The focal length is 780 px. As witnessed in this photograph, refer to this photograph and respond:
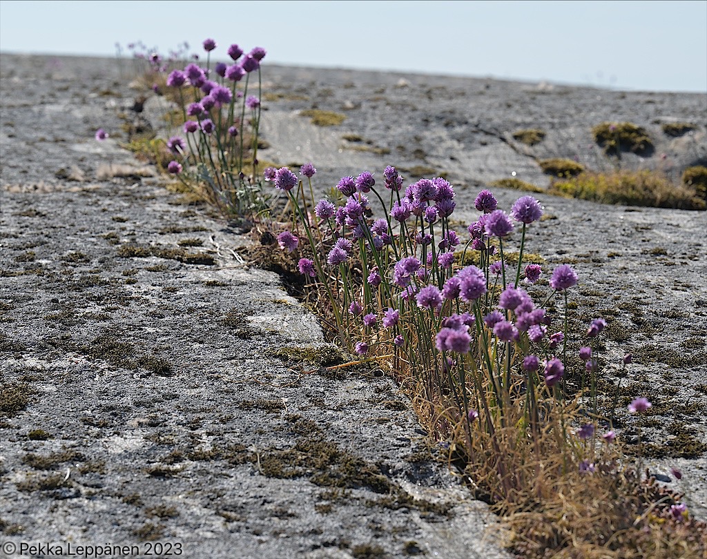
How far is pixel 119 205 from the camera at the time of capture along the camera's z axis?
21.8 ft

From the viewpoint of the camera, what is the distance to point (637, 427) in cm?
325

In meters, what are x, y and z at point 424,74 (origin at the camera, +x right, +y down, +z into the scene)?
(1.64, -4.70, 17.98)

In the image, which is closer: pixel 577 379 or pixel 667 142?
pixel 577 379

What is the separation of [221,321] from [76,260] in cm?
146

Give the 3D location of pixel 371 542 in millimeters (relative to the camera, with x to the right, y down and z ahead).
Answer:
(58, 834, 2486)

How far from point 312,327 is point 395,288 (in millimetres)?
483

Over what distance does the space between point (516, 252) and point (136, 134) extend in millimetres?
6147

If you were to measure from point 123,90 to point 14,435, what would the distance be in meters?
10.9

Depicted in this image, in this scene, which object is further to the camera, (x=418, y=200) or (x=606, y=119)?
(x=606, y=119)

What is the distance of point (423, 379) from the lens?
3.43 m

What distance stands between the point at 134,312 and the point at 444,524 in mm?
2287

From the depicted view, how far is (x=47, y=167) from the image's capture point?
7.98 metres

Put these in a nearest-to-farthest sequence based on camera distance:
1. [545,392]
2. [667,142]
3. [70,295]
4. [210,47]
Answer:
[545,392], [70,295], [210,47], [667,142]

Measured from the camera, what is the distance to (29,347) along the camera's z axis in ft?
12.3

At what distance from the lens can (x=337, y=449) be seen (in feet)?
9.79

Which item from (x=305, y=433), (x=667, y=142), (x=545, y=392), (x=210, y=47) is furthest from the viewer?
(x=667, y=142)

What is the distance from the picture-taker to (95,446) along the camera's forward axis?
2.94m

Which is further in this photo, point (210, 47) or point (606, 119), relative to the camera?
point (606, 119)

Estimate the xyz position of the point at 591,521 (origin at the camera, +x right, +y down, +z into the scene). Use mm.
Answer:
(750, 763, 2469)

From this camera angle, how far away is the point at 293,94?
12195 millimetres

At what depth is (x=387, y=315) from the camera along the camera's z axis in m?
3.33

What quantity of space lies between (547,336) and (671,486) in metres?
1.21
